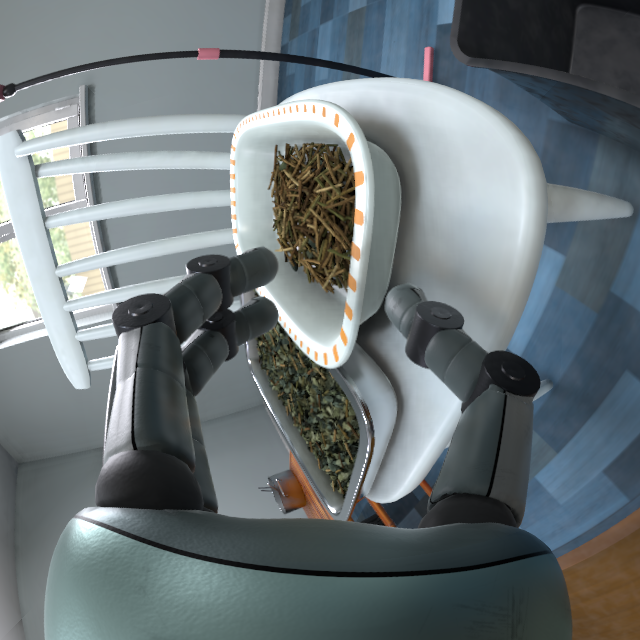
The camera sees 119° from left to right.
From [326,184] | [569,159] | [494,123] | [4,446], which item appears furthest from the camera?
[4,446]

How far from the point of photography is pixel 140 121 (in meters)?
0.284

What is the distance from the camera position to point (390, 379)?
0.237 meters

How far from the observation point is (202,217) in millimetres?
1498

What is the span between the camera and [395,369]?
229 millimetres

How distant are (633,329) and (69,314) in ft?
3.220

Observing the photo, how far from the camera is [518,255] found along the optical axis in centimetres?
12.3

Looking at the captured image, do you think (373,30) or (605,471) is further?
(373,30)

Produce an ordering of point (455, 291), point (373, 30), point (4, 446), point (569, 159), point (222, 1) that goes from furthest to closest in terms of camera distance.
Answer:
point (4, 446), point (222, 1), point (373, 30), point (569, 159), point (455, 291)

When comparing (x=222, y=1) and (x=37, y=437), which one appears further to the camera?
(x=37, y=437)

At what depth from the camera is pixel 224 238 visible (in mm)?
454

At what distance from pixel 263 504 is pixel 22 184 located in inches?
83.03

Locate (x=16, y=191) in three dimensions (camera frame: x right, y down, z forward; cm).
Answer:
(-45.9, -19.4, 27.4)

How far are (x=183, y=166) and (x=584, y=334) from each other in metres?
0.719

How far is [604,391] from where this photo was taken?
1.272ft

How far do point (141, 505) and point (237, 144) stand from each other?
0.355 m

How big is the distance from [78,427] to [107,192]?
5.665 feet

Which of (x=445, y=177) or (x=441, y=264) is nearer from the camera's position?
(x=445, y=177)

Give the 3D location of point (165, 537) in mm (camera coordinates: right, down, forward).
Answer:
(-19, 26, 27)

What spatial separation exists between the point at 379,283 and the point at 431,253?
38 mm

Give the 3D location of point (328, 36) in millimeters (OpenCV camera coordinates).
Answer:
(32, -1063, 811)

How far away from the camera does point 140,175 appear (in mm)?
1212

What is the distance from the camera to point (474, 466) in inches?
2.08
